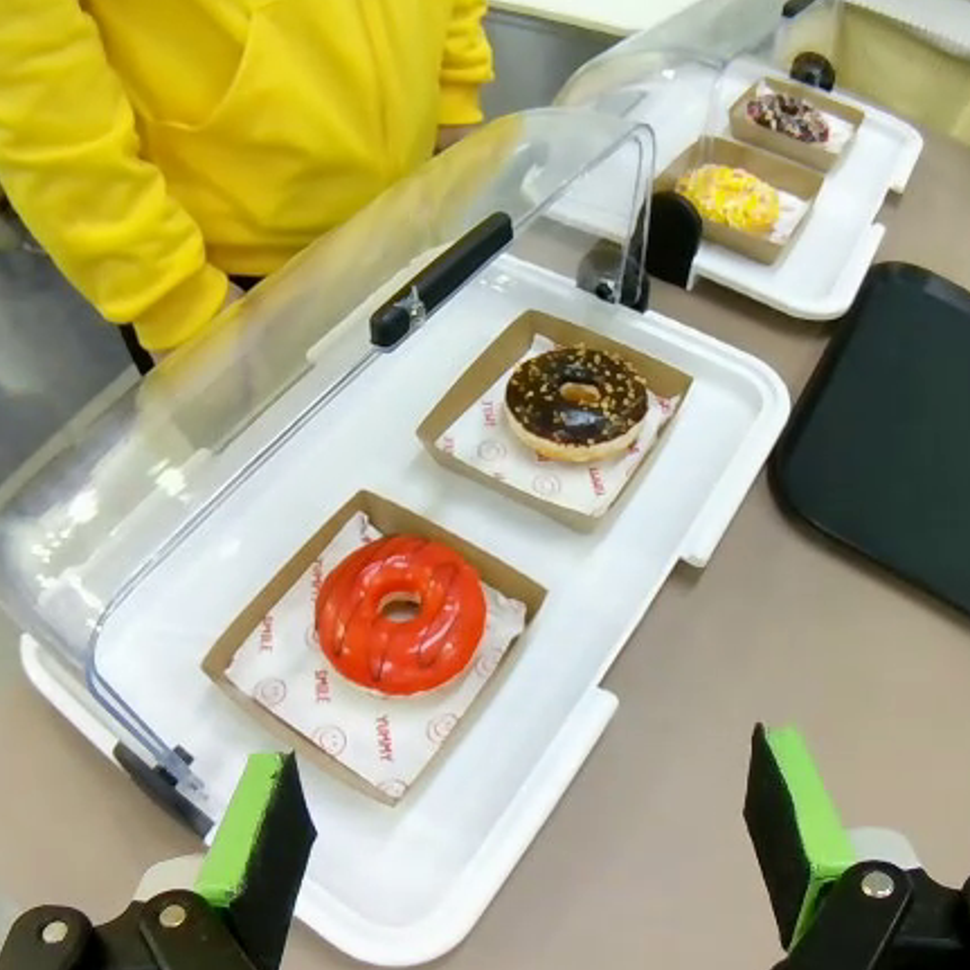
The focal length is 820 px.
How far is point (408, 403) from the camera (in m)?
0.556
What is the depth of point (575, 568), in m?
0.475
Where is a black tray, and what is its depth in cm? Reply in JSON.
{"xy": [946, 446], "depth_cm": 53.5}
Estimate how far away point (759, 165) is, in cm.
71.2
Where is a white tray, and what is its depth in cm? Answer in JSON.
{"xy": [401, 883], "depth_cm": 37.2}
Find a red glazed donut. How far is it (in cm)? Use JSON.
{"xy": [397, 658], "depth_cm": 40.5}
